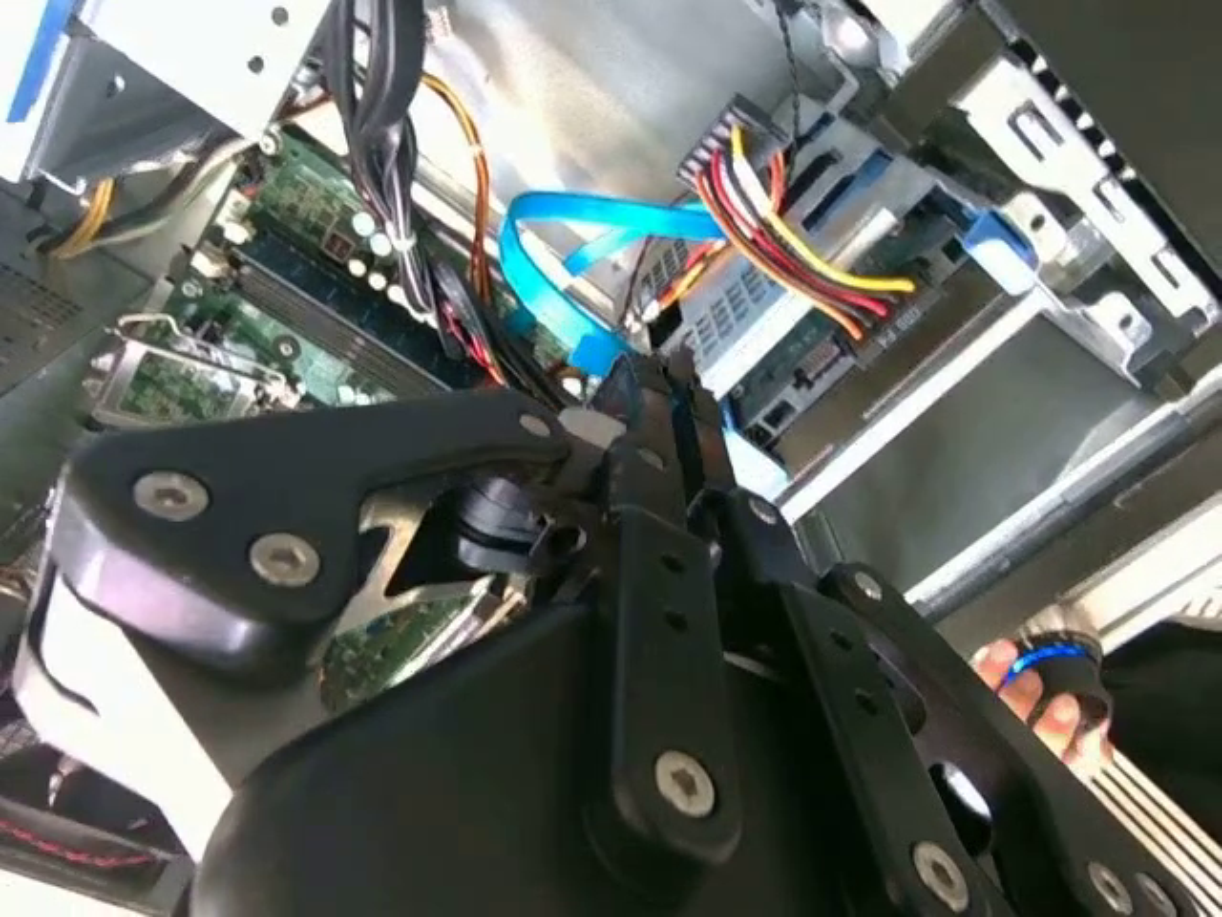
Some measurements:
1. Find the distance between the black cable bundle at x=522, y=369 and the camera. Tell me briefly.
0.264 metres, roughly.
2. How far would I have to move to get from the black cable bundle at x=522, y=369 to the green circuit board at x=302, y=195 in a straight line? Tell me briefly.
0.117 metres
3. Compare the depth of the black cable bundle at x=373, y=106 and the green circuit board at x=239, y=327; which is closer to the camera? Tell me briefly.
The black cable bundle, it seems.
